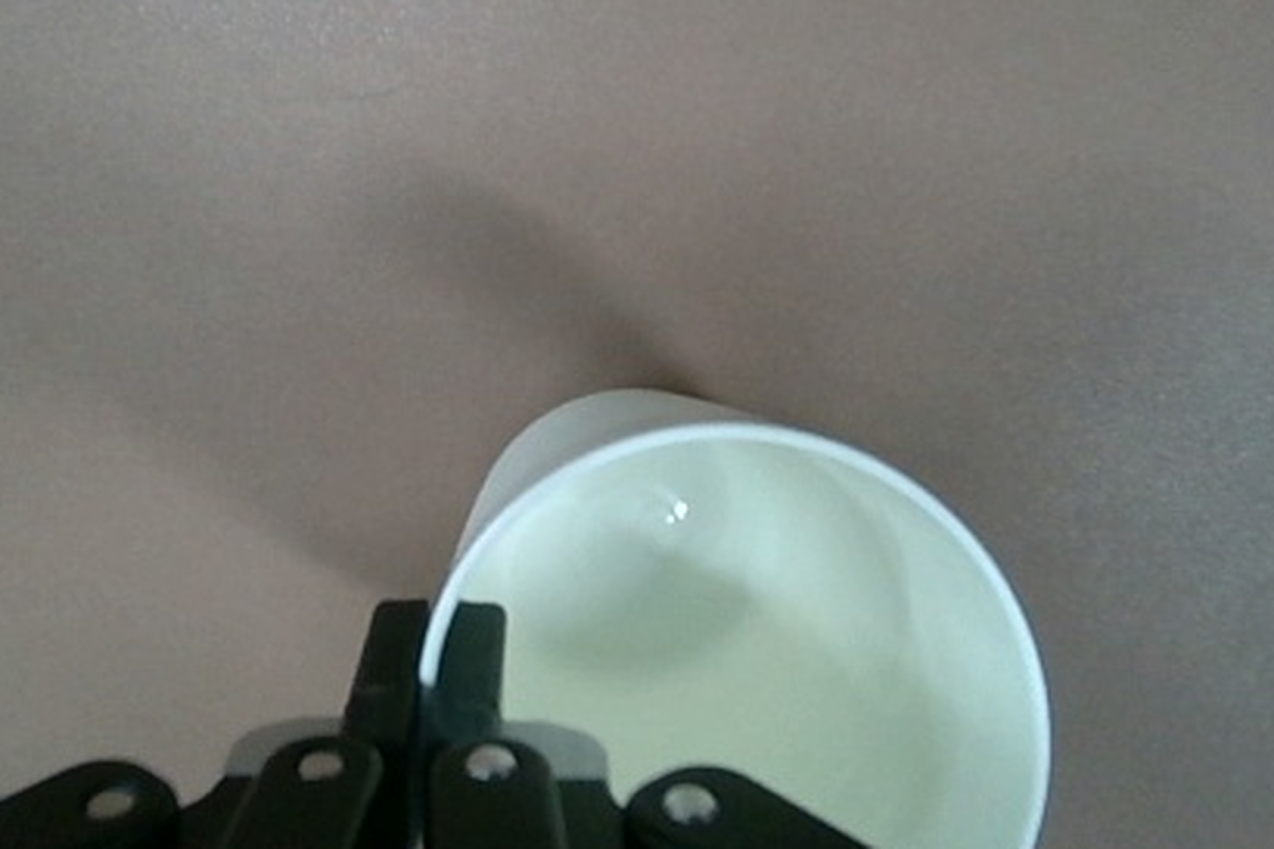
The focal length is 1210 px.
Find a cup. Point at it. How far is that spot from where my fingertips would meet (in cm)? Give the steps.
Where the fingertips would meet: at (434, 714), depth ≈ 16.4 cm
Cup: at (725, 586), depth ≈ 21.0 cm
Ahead = object depth − fingertip depth = 21.0 − 16.4 = 4.6 cm
Right of the fingertips ≈ 4.8 cm
Down from the fingertips ≈ -0.5 cm
Straight-line distance = √(ahead² + right² + down²) = √(4.6² + 4.8² + (-0.5)²) = 6.7 cm
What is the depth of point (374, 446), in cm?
22.4
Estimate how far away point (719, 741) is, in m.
0.196
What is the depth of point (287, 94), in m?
0.218
